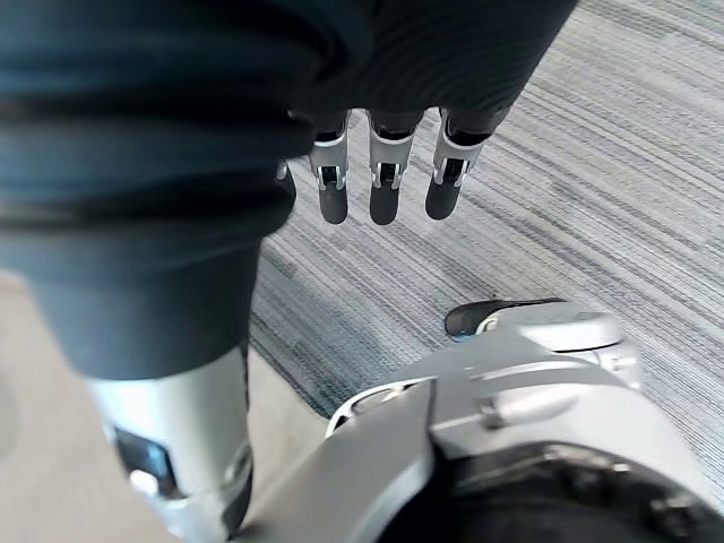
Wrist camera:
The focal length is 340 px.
1. Compute the depth of the point at <173, 347> in camera coordinates. I need it in millimeters.
about 61 millimetres
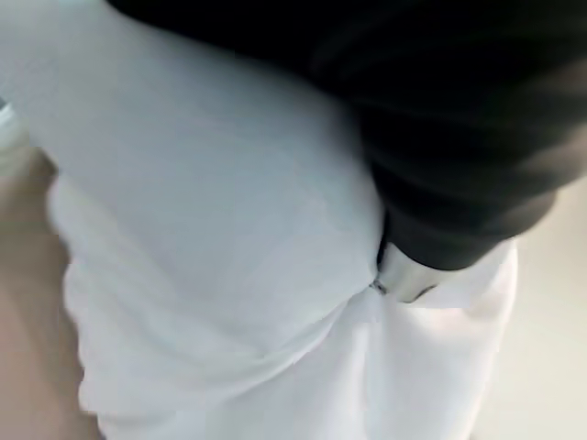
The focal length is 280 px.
2. Compute the depth of the point at <458, 270> in camera coordinates. I need it in millimeters.
about 104 millimetres
